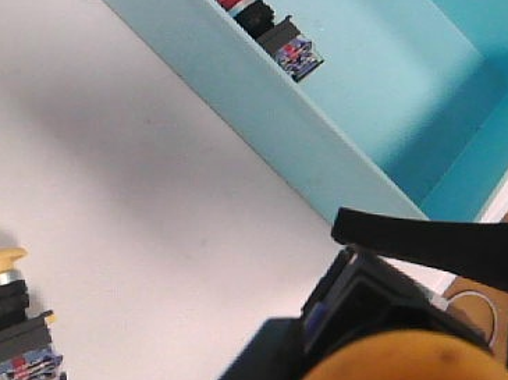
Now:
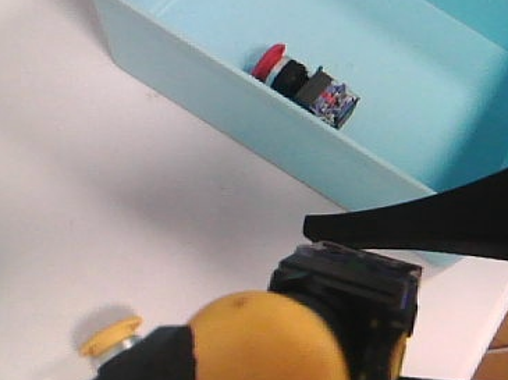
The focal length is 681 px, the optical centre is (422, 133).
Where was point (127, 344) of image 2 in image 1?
[3, 279]
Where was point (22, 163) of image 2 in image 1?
out of view
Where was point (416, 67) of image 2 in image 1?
[384, 42]
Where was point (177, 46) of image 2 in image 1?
out of view
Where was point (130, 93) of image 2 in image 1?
out of view
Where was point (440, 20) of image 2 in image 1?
out of view
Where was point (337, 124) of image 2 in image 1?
[292, 82]
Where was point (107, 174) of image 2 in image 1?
[16, 74]
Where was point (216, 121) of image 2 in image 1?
[158, 45]
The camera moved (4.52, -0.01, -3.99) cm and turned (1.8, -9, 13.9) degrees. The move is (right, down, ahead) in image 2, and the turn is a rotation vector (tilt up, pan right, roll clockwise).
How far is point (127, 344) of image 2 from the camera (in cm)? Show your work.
Same point in image 1: (3, 279)
Lens distortion: small
With the camera's turn undone = (3, 279) rotated by (-1.8, 9, -13.9) degrees = (180, 368)
Parallax in x = 180 - 127 = 53 px
Pixels from centre = 180 - 422 = -242 px
Depth = (focal length * move right - pixels from centre * move ahead) / parallax = (681 * 4.52 - (-242) * (-3.99)) / 53 = (3078.12 - 965.58) / 53 = 2112.54 / 53 = 39.9 cm
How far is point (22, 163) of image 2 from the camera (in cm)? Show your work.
Same point in image 1: out of view, so can't triangulate
Estimated depth ≈ 45.4 cm
